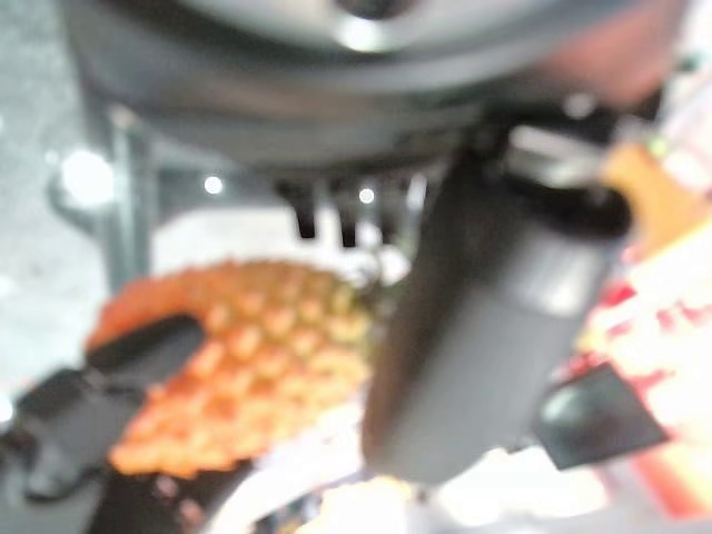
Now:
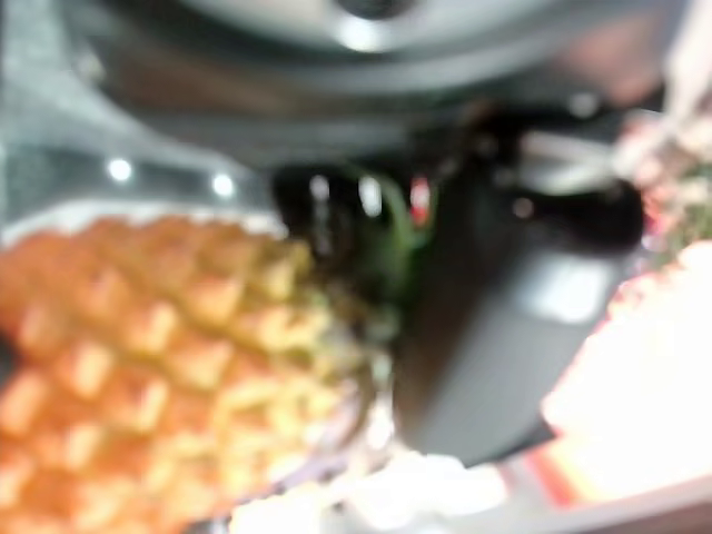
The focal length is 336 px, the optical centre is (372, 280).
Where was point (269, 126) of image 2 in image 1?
on the gripper
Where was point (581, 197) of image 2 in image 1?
on the gripper
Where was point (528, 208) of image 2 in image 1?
on the gripper
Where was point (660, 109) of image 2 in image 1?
on the gripper
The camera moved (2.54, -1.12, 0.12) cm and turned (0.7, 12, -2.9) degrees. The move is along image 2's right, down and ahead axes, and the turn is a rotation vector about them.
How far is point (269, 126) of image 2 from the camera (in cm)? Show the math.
Match in image 1: it moves with the camera, so can't triangulate
Depth ≈ 5.1 cm
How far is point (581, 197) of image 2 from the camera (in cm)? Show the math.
Match in image 1: it moves with the camera, so can't triangulate
Depth ≈ 4.6 cm
